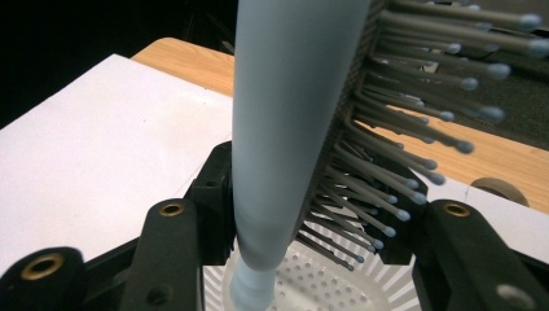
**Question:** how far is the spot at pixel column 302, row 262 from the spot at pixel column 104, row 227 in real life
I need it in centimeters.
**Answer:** approximately 18.7 centimeters

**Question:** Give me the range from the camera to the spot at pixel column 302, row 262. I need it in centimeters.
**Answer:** approximately 22.6 centimeters

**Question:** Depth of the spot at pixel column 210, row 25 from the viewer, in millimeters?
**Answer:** approximately 1323 millimeters

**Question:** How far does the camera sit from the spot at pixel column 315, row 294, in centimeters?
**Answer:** approximately 21.2 centimeters

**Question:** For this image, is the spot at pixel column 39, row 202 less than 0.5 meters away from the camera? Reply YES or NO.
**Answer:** YES

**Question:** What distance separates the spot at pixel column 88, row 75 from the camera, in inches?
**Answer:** approximately 16.5 inches

